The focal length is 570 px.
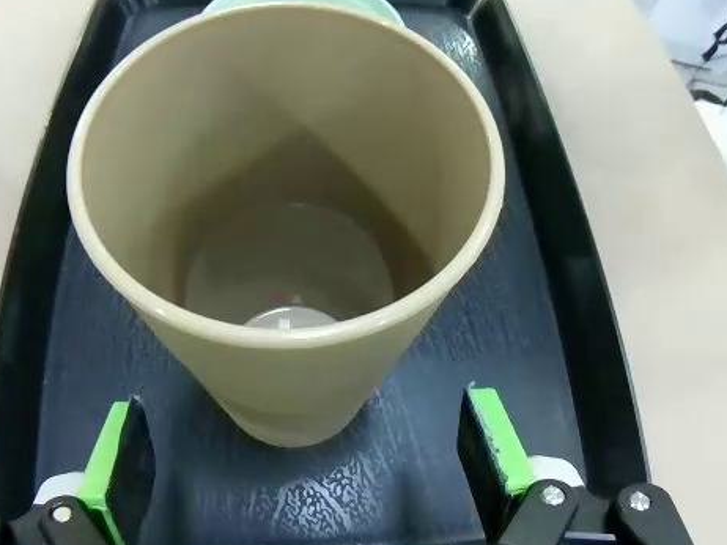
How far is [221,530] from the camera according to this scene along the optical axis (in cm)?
21.8

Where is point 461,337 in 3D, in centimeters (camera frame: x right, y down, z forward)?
(4.7, 3.2, 27.1)

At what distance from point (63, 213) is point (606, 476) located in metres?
0.302

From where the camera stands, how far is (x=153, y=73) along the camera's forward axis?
0.123 meters

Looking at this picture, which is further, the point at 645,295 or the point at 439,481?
the point at 645,295

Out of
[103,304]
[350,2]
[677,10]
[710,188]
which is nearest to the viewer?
[103,304]

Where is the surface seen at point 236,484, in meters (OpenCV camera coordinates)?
(-0.053, 0.091, 0.228)

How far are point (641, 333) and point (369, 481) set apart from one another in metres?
0.167

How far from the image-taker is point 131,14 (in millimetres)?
361

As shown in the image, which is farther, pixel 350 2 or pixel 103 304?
pixel 350 2

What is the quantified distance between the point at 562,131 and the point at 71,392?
325 millimetres

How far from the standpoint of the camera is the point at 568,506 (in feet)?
0.305

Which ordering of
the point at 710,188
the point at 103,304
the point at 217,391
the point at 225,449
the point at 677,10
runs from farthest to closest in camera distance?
the point at 677,10 → the point at 710,188 → the point at 103,304 → the point at 225,449 → the point at 217,391

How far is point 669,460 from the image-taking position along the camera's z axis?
0.252 meters

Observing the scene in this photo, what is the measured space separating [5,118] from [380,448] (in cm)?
30.5

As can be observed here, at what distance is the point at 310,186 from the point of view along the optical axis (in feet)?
0.542

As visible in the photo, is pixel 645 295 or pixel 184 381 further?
pixel 645 295

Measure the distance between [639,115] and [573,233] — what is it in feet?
0.515

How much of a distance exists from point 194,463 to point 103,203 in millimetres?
157

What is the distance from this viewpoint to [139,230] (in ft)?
0.409

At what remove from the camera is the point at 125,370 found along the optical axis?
245 millimetres

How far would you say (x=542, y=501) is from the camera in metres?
0.094

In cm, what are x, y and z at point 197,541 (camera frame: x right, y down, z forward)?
(-6.8, 11.3, 21.4)
